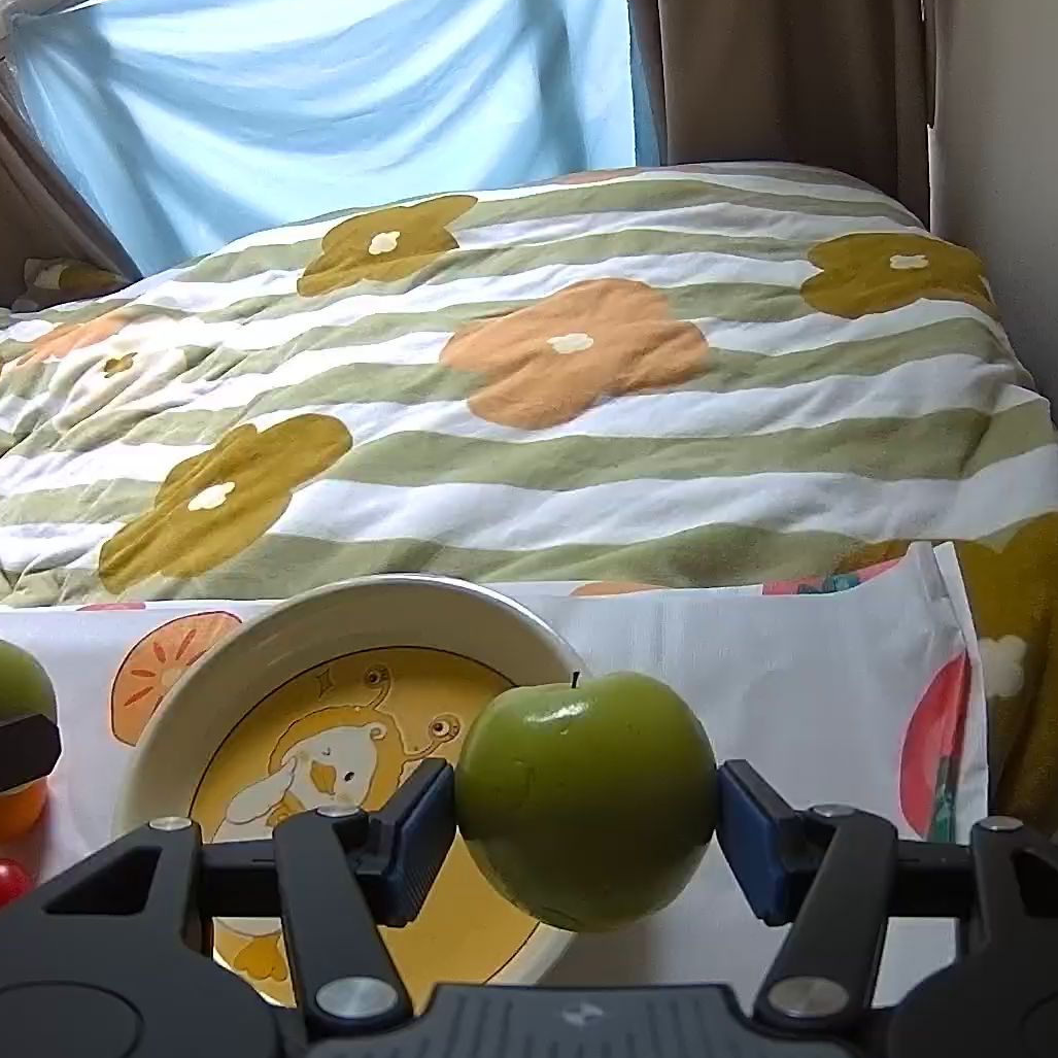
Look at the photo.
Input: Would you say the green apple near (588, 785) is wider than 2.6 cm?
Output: yes
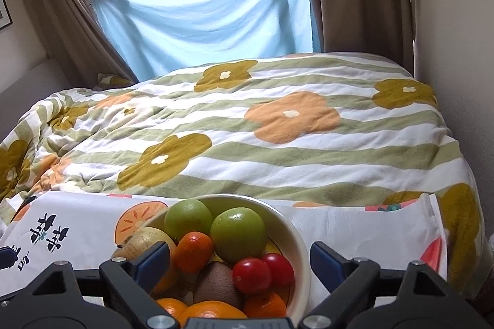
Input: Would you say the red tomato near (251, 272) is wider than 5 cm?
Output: no
